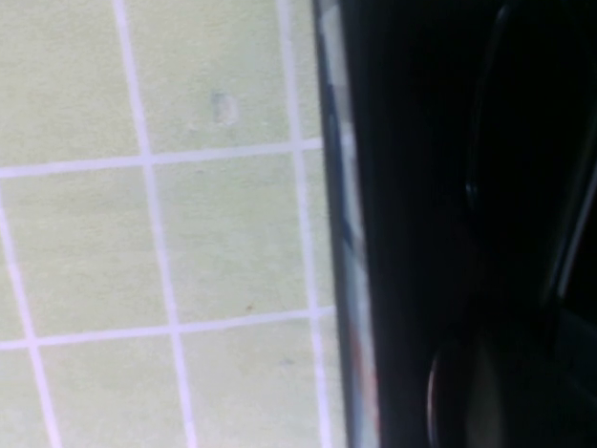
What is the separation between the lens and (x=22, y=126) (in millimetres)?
154

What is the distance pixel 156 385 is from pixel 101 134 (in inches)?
2.95

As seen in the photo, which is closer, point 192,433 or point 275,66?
point 275,66

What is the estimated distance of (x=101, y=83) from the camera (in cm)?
15.3

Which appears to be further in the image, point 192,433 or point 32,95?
point 192,433

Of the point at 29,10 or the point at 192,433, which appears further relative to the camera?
the point at 192,433

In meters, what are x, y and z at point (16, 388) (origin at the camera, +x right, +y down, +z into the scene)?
(-0.083, 0.048, 0.171)

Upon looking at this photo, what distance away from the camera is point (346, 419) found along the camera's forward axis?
0.18m

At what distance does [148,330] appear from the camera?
0.554 ft

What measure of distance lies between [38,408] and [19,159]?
0.07 metres

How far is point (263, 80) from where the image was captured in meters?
0.15

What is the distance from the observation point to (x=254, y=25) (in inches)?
5.98

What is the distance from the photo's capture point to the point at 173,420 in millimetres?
176

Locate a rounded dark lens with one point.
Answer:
(467, 394)

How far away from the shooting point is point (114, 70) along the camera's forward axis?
152mm

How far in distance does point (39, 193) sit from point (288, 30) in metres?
0.08

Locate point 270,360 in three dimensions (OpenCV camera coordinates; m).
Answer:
(-0.008, 0.041, 0.173)
